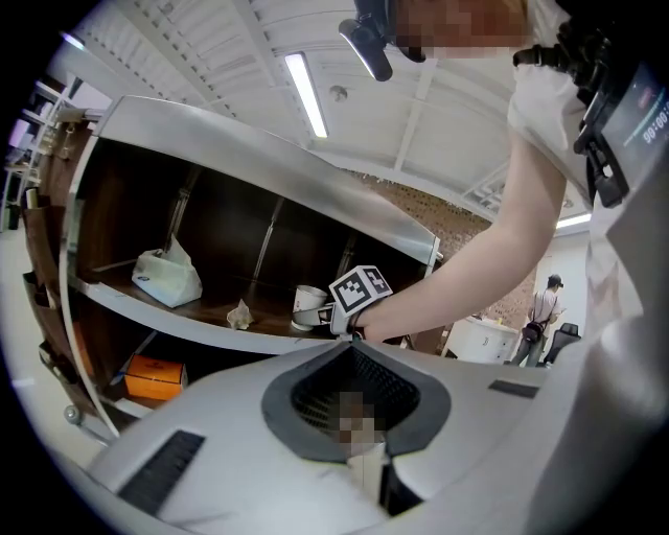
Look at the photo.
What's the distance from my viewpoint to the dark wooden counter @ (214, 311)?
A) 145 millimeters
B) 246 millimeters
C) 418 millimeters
B
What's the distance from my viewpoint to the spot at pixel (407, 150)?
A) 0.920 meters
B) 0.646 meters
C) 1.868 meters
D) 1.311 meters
C
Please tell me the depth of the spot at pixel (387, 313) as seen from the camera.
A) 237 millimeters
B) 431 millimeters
A
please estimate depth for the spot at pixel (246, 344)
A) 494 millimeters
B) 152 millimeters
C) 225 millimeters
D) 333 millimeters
C
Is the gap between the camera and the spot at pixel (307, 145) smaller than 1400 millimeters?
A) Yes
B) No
B
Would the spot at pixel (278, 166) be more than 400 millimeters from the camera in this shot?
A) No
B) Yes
A
